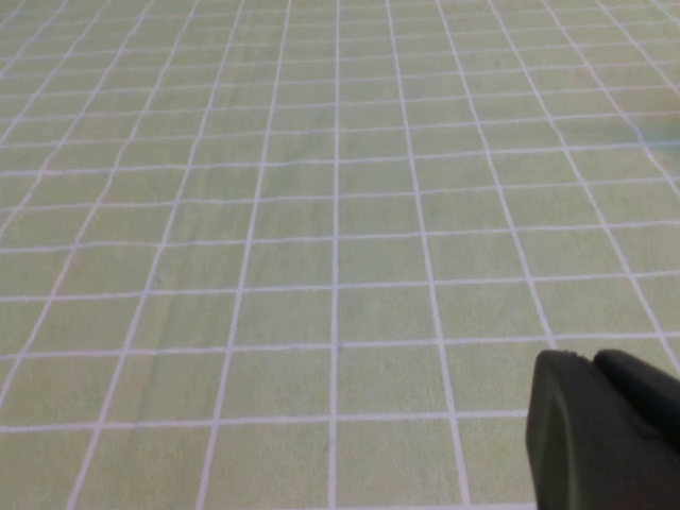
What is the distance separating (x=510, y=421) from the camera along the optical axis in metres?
0.267

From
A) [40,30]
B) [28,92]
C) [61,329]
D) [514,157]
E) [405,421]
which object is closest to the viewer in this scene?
[405,421]

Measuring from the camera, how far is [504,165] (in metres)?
0.409

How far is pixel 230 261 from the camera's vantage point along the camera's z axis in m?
0.357

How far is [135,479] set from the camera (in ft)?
0.845

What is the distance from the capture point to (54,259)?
1.209ft

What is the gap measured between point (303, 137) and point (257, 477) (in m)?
0.265

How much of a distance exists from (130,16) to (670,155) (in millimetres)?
530

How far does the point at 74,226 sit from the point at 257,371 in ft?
0.560

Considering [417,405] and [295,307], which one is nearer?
[417,405]

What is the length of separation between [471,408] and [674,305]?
11.7cm

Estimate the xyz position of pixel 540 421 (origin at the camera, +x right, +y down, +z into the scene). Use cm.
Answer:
(3.4, 2.6, 10.8)

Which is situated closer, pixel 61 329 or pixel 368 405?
pixel 368 405

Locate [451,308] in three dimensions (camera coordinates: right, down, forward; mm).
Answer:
(57, 22, 318)

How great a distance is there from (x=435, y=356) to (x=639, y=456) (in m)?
0.237

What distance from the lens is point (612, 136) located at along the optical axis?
424 mm

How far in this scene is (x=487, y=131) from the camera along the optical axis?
442mm

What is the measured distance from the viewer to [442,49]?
0.550 meters

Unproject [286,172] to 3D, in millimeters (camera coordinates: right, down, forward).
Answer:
(-32, -60, 421)

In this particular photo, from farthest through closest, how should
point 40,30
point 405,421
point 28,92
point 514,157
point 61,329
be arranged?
point 40,30
point 28,92
point 514,157
point 61,329
point 405,421

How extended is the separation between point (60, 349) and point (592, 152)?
33.3cm

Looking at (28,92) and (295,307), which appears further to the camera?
(28,92)

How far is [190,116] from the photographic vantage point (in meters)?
0.491
